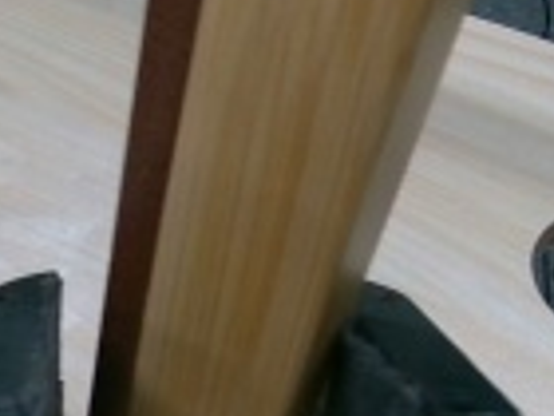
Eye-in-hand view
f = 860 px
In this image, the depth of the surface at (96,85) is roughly 12.3 inches.
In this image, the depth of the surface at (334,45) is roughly 2.6 inches.
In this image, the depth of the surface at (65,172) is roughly 11.3 inches.
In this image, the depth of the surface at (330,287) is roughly 3.0 inches.
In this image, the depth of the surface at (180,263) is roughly 3.1 inches.
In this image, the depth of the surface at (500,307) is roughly 10.2 inches.
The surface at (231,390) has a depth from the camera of 3.2 inches.
